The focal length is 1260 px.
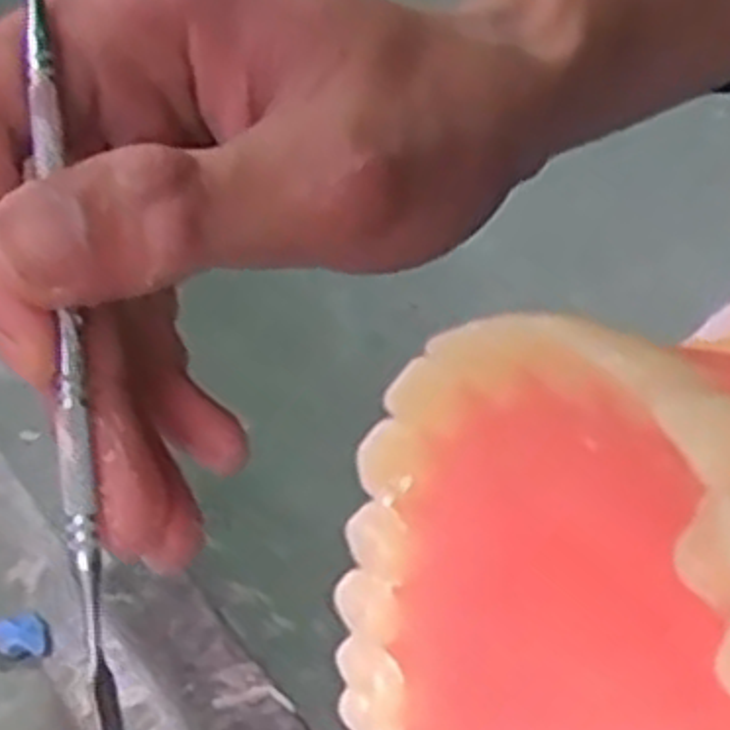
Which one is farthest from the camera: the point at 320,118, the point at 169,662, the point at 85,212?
the point at 169,662

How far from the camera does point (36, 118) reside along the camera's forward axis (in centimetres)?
19.7

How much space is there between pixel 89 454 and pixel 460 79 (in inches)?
3.82

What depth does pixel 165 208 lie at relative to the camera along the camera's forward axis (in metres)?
0.19

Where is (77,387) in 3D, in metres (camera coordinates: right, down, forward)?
(-0.045, 0.004, 0.197)

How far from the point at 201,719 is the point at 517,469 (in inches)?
6.31

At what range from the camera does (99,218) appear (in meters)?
0.19

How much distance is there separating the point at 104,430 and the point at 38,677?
0.268 ft

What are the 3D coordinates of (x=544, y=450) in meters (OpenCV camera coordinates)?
(0.014, 0.006, 0.097)

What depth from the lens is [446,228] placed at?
0.23 meters

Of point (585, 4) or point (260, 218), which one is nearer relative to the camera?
point (260, 218)

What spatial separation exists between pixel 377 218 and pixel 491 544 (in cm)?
11.8

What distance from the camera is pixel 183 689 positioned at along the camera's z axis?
9.67 inches

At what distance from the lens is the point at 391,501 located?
0.352 ft

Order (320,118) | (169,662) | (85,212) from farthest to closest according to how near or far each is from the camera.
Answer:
(169,662)
(320,118)
(85,212)

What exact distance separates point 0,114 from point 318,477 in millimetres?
334

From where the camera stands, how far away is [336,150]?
0.21 metres

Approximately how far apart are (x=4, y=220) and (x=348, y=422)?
0.35 m

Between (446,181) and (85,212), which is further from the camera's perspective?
(446,181)

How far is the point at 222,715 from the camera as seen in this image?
0.796 feet

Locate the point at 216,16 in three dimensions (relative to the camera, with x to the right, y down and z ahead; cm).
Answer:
(-2.5, -6.0, 21.3)

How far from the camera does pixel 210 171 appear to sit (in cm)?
20.0

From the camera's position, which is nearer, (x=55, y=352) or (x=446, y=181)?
(x=55, y=352)
